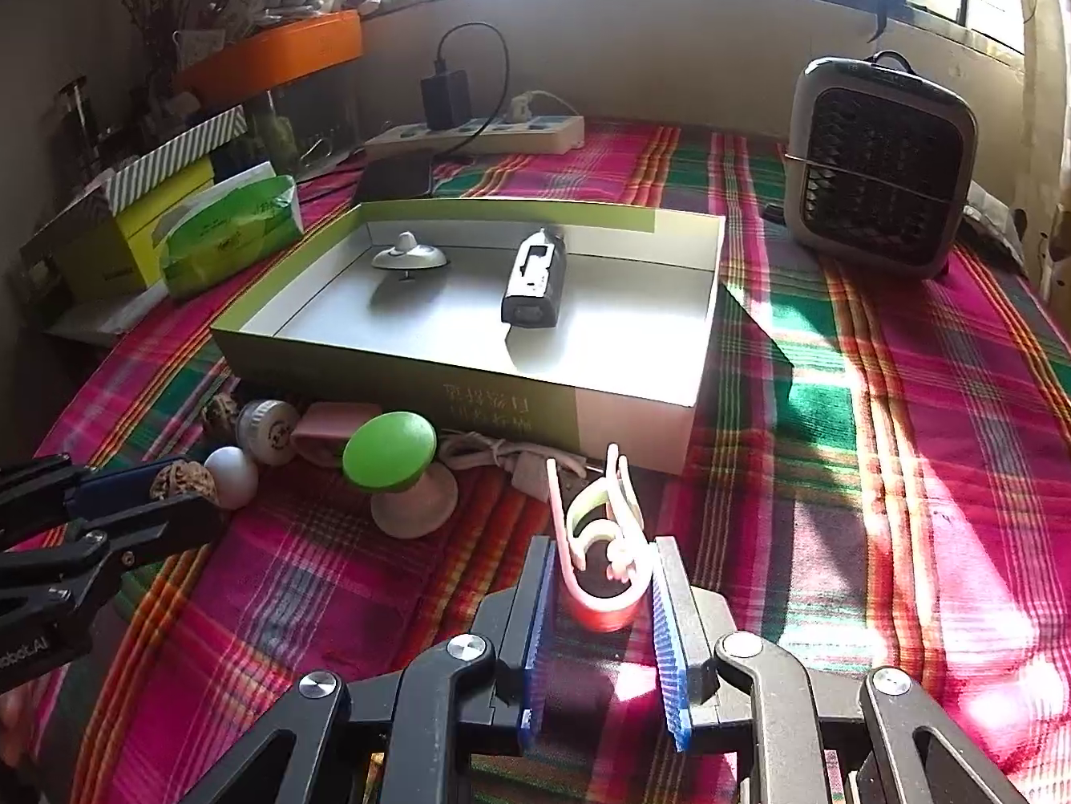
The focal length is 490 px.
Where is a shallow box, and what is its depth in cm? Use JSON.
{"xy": [326, 325], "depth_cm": 24.9}
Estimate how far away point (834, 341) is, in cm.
22.8
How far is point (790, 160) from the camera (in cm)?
26.1
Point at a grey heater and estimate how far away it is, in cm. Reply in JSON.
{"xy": [883, 144], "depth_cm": 21.6}
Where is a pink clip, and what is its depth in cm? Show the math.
Position in the image: (629, 554)
Edge pixels: (557, 546), (643, 533)
Span in the image = √((643 - 557)² + (546 - 533)²) = 87 px
True span ≈ 2.1 cm
Depth = focal length × true span / span in the image = 490 × 2.1 / 87 = 11.8 cm
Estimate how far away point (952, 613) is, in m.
0.131
